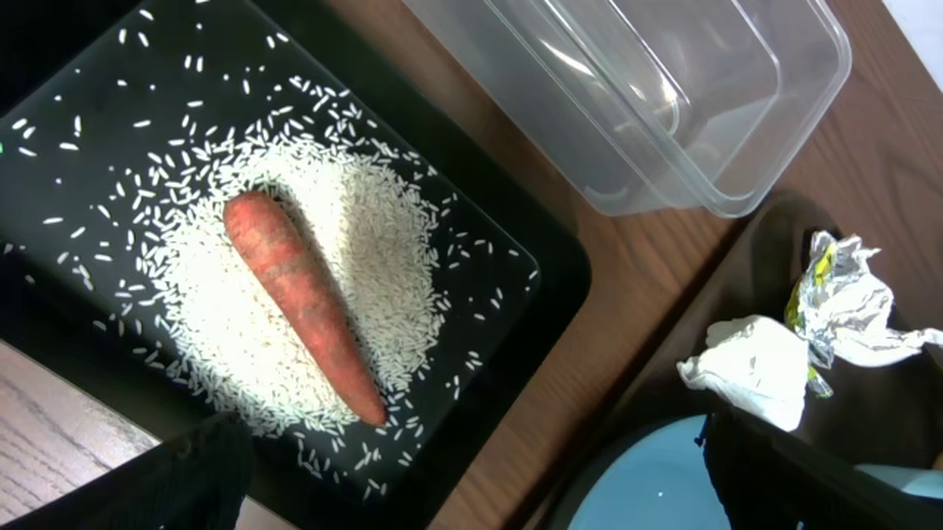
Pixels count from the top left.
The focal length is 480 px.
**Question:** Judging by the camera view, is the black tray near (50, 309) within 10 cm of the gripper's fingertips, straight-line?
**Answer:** no

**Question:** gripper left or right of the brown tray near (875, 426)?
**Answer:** left

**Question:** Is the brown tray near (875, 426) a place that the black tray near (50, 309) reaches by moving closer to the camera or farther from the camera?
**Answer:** farther

